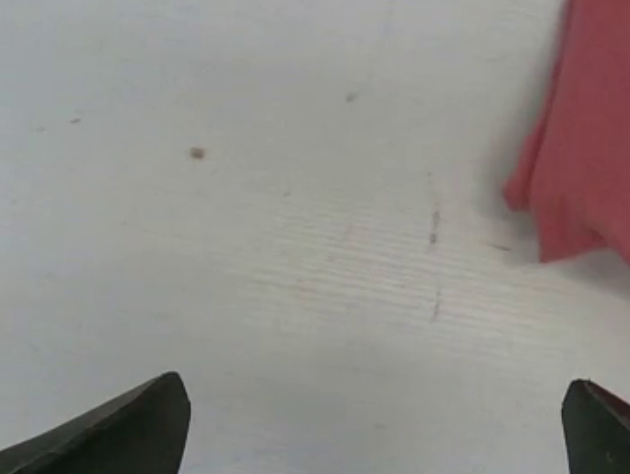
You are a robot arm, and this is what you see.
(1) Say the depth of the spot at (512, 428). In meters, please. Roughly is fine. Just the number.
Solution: 0.31
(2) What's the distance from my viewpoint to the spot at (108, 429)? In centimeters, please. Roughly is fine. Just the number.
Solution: 11
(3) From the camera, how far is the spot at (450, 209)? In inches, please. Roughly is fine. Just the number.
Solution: 13
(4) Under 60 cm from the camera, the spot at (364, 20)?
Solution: Yes.
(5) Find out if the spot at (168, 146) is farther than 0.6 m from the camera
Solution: No.
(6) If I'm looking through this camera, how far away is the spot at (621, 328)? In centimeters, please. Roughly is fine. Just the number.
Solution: 31
